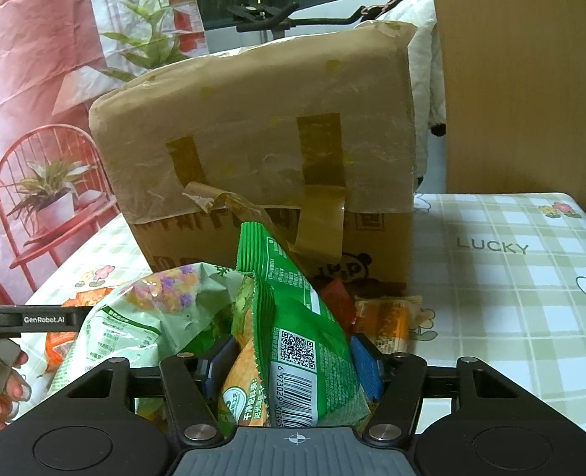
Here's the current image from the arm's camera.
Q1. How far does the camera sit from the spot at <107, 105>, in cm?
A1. 23.3 centimetres

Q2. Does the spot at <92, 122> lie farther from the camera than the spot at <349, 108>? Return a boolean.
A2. true

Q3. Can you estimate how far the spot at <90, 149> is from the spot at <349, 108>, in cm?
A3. 99.2 centimetres

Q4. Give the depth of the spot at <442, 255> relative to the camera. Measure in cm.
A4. 31.4 centimetres

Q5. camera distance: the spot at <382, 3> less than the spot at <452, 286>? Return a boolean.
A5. false

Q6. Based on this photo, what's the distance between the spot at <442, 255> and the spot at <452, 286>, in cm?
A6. 5.2 centimetres

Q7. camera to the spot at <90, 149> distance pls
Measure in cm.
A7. 84.6 centimetres

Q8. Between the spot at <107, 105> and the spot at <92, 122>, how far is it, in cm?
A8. 3.4 centimetres

